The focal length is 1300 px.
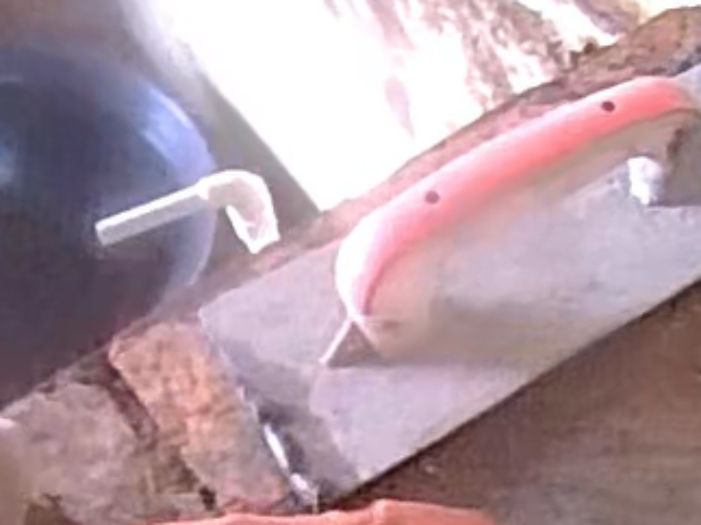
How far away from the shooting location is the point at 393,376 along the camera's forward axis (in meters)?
0.500

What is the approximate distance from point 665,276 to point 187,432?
19.5cm

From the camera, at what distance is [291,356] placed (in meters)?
0.516

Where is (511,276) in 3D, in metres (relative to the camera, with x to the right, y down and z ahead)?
(0.065, 0.006, 0.525)

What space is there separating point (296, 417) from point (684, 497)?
14.7cm

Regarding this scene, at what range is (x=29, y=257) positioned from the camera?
1689 millimetres

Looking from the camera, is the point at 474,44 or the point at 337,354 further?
the point at 474,44

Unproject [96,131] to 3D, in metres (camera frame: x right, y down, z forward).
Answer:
(-0.317, -0.166, 1.702)

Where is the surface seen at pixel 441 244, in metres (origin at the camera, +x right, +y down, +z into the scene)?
(0.034, -0.007, 0.476)

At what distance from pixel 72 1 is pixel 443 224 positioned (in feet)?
5.750

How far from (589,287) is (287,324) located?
122mm

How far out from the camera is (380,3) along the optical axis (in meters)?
1.008

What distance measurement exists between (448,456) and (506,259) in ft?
0.318

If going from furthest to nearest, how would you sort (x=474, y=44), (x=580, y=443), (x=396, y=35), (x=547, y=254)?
1. (x=396, y=35)
2. (x=474, y=44)
3. (x=547, y=254)
4. (x=580, y=443)

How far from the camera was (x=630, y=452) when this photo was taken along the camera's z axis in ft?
1.530

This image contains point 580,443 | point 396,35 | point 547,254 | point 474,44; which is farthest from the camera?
point 396,35

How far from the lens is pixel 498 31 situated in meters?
0.849

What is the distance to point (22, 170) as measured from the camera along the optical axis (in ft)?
5.600

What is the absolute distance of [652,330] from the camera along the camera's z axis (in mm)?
495

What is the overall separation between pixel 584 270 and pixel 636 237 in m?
0.027

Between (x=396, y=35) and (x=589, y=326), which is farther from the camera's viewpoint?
(x=396, y=35)

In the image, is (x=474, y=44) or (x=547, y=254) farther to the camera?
(x=474, y=44)

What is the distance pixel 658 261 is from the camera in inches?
20.07
